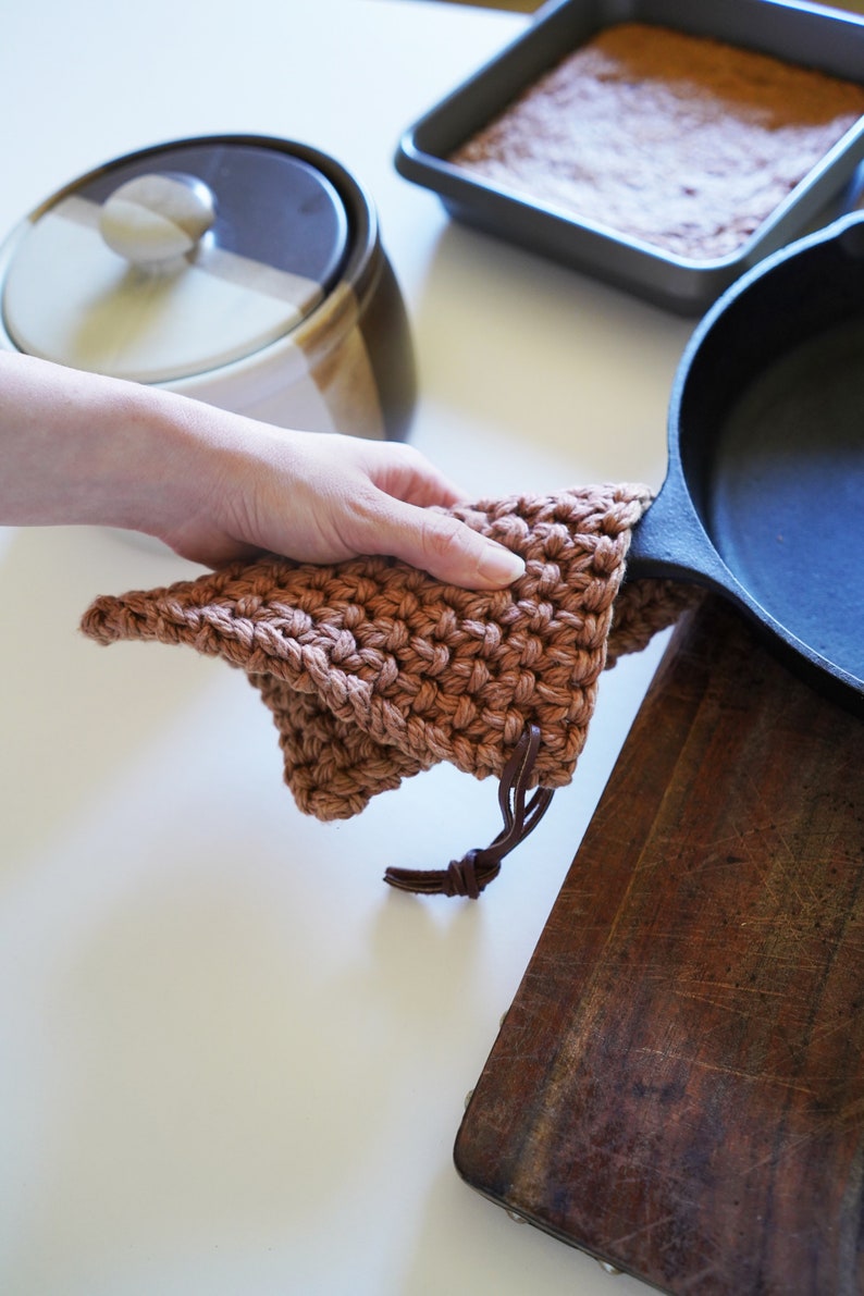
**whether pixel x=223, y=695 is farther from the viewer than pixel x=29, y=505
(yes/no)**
yes

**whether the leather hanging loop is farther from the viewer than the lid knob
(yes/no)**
no

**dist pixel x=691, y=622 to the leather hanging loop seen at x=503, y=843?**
13.2 centimeters

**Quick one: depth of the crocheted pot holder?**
51.8 centimeters

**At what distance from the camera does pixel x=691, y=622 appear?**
58.4 centimeters

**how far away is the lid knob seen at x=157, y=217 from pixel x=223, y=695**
21.5 centimeters

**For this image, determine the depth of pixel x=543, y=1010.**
51.0 centimeters

